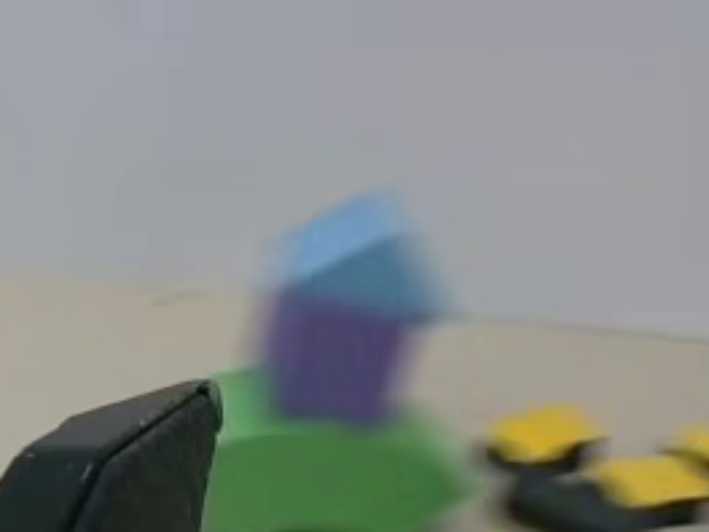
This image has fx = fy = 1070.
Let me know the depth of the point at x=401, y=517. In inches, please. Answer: approximately 16.8 inches
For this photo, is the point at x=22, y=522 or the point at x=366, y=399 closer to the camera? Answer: the point at x=22, y=522
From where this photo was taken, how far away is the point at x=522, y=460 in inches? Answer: approximately 19.2 inches
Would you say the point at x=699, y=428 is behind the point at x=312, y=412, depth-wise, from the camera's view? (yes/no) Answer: yes
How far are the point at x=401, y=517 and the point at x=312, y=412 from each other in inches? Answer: approximately 2.6 inches
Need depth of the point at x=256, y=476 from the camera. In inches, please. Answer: approximately 15.5 inches
